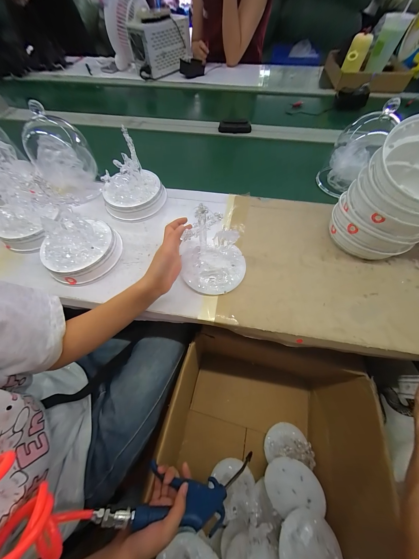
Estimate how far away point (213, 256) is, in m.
0.28
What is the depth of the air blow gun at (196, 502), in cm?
31.8
